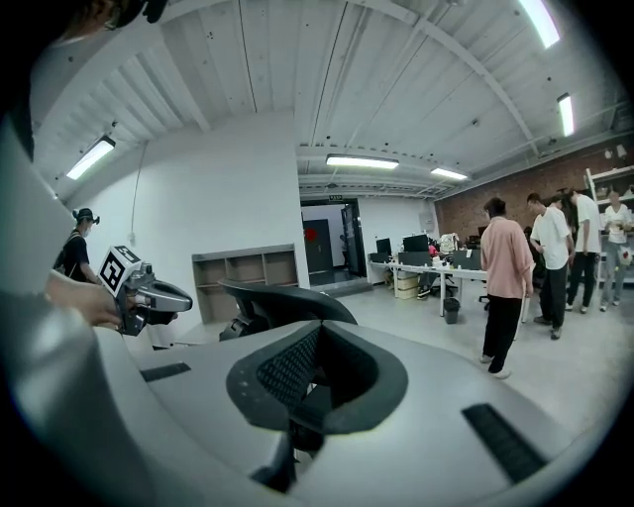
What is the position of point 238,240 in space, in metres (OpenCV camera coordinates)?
(-0.729, -0.092, 1.241)

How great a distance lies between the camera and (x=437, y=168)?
2.350 m

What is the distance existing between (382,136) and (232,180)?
2.411 m

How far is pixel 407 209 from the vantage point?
15.452ft

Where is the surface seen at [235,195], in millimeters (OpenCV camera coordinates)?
(-795, -518, 1254)

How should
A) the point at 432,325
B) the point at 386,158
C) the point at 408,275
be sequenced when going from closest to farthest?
the point at 432,325 < the point at 386,158 < the point at 408,275

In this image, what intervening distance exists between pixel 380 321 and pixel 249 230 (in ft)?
7.547

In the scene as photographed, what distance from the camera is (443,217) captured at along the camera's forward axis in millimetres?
4217

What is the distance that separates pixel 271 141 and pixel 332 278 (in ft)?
12.500

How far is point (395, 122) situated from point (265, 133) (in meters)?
1.882

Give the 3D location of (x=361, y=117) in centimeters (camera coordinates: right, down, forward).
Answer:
(57.7, -185.4, 162.7)

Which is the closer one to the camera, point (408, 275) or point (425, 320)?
point (425, 320)

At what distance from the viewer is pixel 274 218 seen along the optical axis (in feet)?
4.277

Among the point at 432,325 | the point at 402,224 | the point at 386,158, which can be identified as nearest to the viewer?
the point at 432,325

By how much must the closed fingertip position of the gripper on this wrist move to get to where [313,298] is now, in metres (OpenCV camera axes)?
(0.000, 0.007, 0.074)

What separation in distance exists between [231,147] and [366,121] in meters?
1.833

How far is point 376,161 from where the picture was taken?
2038 mm

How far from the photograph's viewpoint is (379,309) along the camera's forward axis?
268.4 cm

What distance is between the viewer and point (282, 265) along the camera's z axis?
1.280 m

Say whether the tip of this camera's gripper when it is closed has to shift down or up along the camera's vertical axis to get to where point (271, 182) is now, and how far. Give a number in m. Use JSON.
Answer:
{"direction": "up", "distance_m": 0.699}

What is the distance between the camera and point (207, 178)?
121.2 cm

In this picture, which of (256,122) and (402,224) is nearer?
(256,122)

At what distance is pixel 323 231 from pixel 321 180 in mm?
1804

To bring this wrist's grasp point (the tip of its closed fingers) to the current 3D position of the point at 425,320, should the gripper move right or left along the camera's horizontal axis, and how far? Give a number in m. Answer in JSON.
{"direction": "right", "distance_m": 1.608}

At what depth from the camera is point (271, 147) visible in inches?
52.43

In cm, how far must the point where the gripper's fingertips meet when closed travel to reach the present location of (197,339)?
128.4
